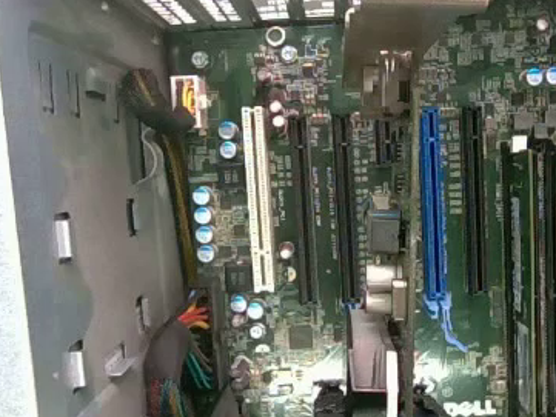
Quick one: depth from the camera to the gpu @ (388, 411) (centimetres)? About 12.5 centimetres.
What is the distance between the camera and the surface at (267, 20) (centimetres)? Close to 28.7 centimetres.
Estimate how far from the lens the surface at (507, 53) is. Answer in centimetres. That's 28.5 centimetres.
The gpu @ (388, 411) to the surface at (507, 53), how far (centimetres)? About 21.7 centimetres.
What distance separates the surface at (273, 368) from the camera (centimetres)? About 30.3 centimetres from the camera.
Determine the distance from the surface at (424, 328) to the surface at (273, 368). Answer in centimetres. 7.8 centimetres or so.
